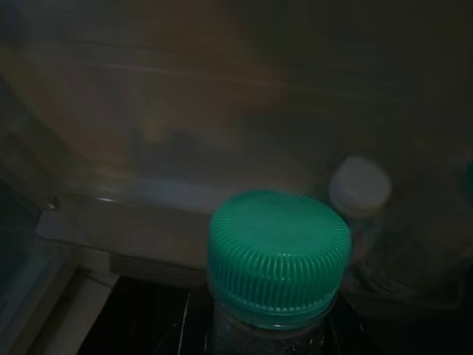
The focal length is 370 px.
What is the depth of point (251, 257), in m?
0.07
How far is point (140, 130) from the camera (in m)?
0.31
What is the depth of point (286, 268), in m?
0.07
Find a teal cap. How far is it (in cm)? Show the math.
Location: (279, 248)
Edge pixels: (208, 249), (343, 271)
Apparent size = √((343 - 208)² + (271 - 249)²) = 137 px
Physical size ≈ 2.6 cm
Distance from the camera = focal length × physical size / apparent size = 370 × 2.6 / 137 = 7.0 cm
